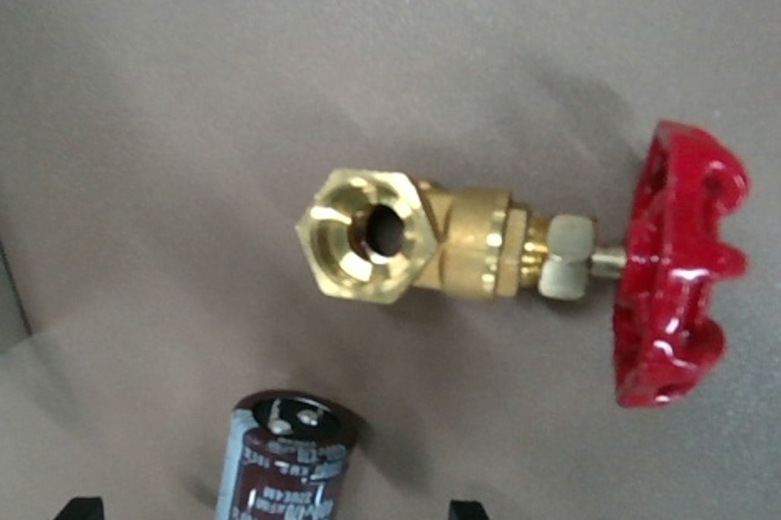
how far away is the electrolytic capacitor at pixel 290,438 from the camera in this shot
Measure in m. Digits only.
0.147
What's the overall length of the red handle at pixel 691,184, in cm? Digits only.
4.7
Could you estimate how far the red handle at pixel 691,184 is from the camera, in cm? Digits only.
10.1
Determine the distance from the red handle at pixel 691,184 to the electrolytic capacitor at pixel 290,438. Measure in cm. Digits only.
9.4
